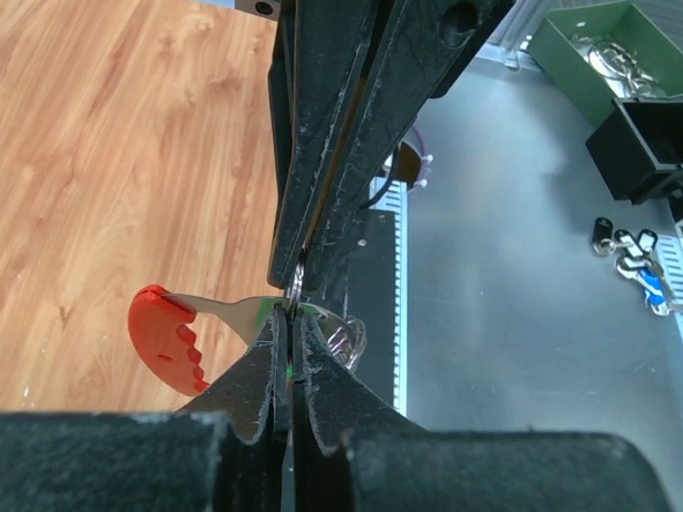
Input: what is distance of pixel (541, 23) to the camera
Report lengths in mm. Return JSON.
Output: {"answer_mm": 791}
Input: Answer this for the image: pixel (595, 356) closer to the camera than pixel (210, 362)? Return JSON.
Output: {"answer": false}
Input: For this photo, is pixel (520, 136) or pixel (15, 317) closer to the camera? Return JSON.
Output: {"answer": "pixel (15, 317)"}
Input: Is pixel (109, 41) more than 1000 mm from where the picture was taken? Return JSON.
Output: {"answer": false}
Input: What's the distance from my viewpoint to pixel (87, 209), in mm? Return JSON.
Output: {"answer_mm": 504}
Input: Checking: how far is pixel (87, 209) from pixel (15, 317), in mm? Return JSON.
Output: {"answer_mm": 132}
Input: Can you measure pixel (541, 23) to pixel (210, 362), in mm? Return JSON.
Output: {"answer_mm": 704}
